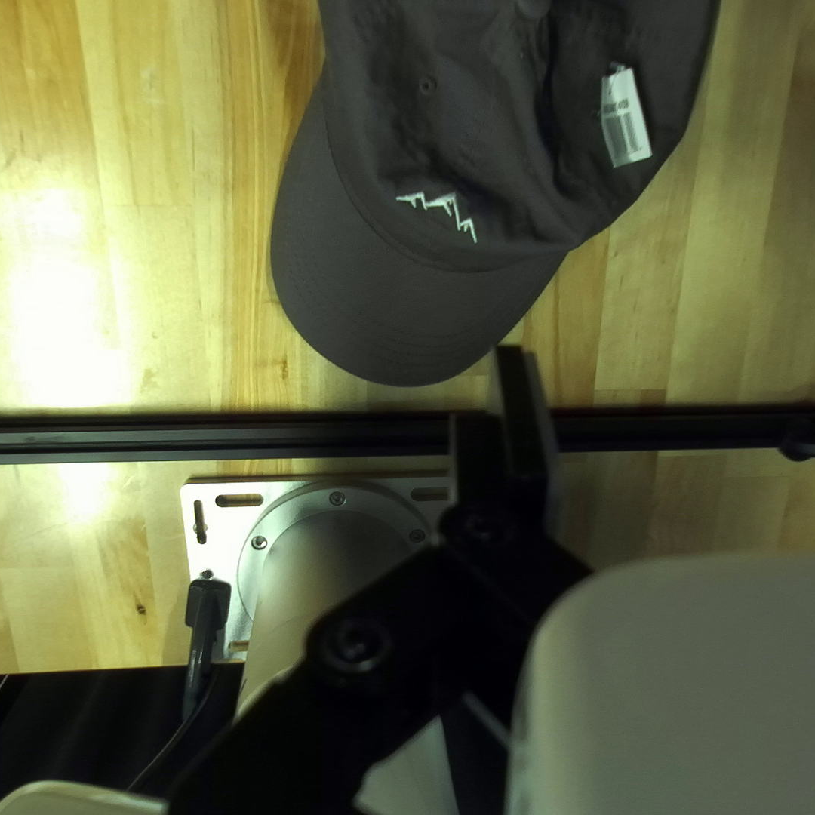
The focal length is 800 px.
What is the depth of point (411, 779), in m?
0.291
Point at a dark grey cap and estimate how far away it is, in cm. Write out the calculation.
Pixel: (455, 179)
Edges: (278, 192), (640, 192)
Span in the image = 640 - 278 = 362 px
Real span ≈ 18.6 cm
Distance = focal length · real span / span in the image = 800 · 18.6 / 362 = 41.1 cm
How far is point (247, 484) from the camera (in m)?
0.484
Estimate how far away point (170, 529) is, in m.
0.499
